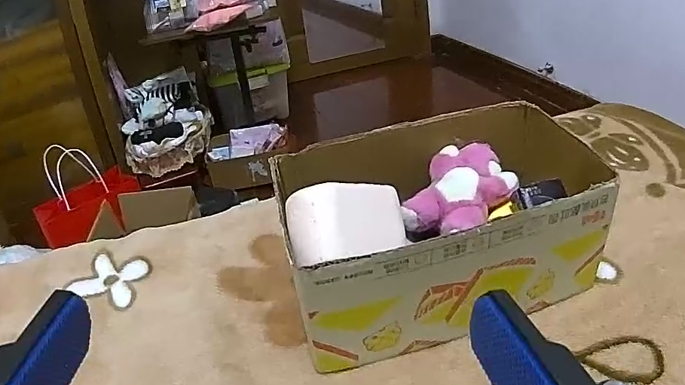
The physical width of the white sponge block comes out to 4.4 cm.
distance from the red bag at pixel <67, 218> to the cardboard box at pixel <377, 307> is roughly 77.6 cm
Between the red bag at pixel <67, 218> and the cardboard box at pixel <377, 307>, the more distant from the lens is the red bag.
